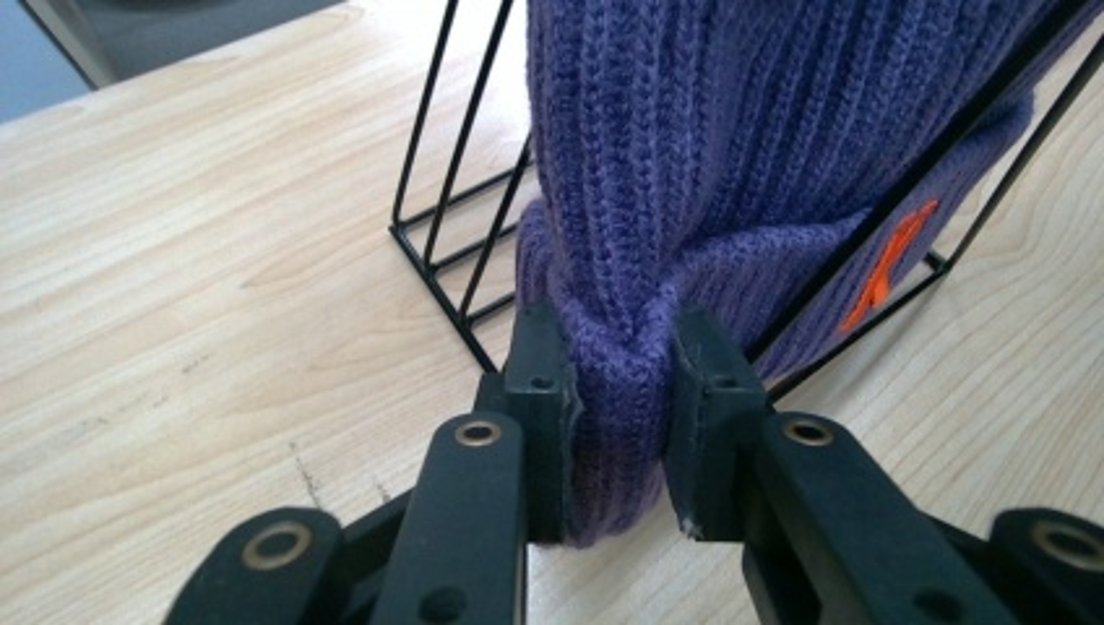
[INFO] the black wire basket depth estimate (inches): 9.6
